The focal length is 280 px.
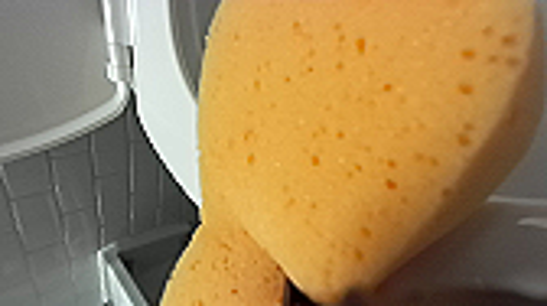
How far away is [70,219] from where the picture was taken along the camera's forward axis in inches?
26.28

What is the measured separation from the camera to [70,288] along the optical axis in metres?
0.755

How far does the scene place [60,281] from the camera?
72.7 cm

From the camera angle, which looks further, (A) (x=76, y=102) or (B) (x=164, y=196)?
(B) (x=164, y=196)

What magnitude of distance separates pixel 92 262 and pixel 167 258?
217 mm

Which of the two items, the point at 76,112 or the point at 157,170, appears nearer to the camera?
the point at 76,112

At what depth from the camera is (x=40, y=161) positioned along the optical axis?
1.863 ft

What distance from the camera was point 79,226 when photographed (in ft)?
2.270

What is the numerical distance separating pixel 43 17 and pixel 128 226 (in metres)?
0.640

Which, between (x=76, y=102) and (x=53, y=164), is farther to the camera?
(x=53, y=164)

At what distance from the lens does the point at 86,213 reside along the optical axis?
0.688 metres

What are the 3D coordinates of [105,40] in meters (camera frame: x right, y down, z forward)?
(-0.168, -0.121, 0.297)

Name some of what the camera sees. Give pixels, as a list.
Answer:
- sponge [350, 138]

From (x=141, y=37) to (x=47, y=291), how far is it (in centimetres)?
76.8

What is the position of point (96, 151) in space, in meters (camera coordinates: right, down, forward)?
(-0.378, -0.009, 0.631)

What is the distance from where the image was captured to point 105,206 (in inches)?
28.15

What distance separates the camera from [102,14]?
0.939 ft
